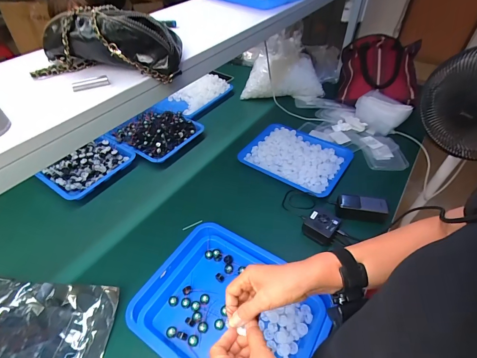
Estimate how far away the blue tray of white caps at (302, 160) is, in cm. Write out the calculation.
Opposite edges: (251, 141), (341, 176)
Actual span ≈ 32.5 cm
Span in the image = √((341 − 251)² + (176 − 141)²) = 97 px
Focal length ≈ 260 px
Distance from the camera = focal length × actual span / span in the image = 260 × 32.5 / 97 = 87.1 cm
